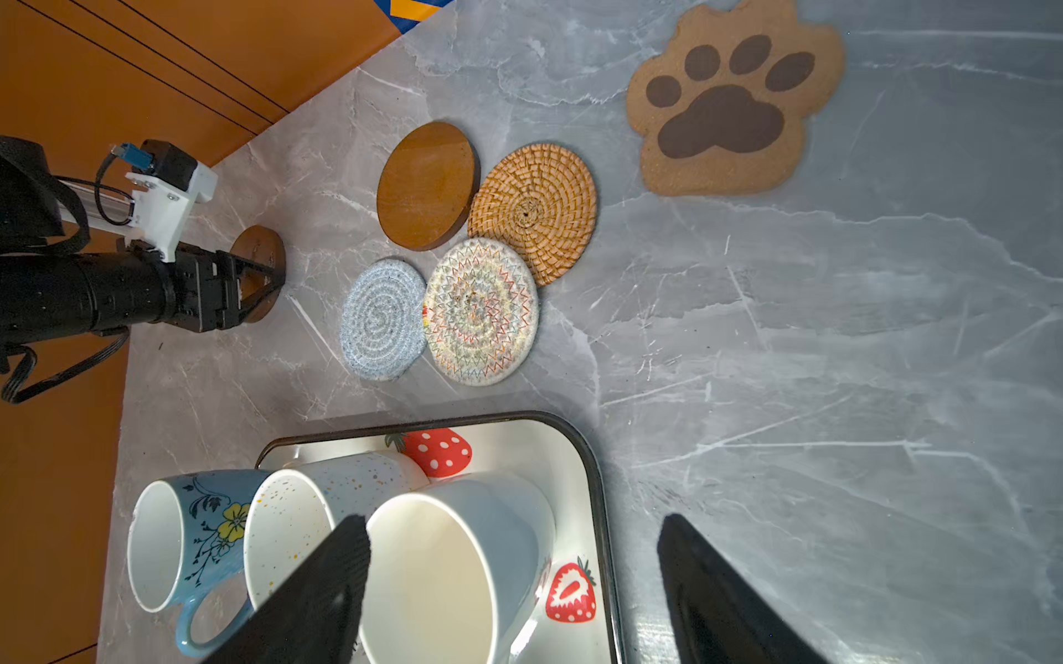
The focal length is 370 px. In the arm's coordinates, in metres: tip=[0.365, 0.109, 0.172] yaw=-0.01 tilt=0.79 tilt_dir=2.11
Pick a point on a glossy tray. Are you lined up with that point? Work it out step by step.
Glossy tray: pixel (600, 500)
Going straight down, the gripper lands at: (632, 451)
Error right in the picture ≈ -0.017 m
Error up in the picture ≈ -0.025 m
Picture right, in the arm's axes = (cos(yaw), sin(yaw)) = (cos(-0.01), sin(-0.01)) = (1.000, -0.010)
Picture up, in the arm's axes = (-sin(yaw), cos(yaw)) = (0.010, 1.000)
Move = error right · picture right + error up · picture up = -0.017 · (1.000, -0.010) + (-0.025) · (0.010, 1.000) = (-0.017, -0.025) m
Goal = tip + move = (0.365, 0.109) + (-0.017, -0.025) = (0.348, 0.084) m
Length of the move = √((-0.017)² + (-0.025)²) = 0.030 m
Lined up (within 0.02 m)? 0.030 ≥ 0.02, so no
